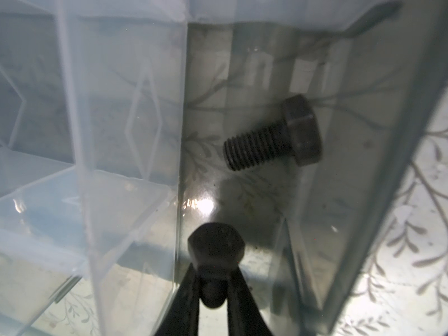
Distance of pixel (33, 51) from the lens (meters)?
0.094 m
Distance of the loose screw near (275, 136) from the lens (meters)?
0.068 m
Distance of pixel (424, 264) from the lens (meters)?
0.094 m
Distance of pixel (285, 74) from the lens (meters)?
0.077 m
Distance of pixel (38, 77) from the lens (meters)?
0.099 m
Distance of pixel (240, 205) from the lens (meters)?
0.100 m
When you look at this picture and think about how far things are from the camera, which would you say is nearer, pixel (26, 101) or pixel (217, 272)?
pixel (217, 272)
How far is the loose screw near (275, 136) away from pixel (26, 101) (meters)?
0.143 m
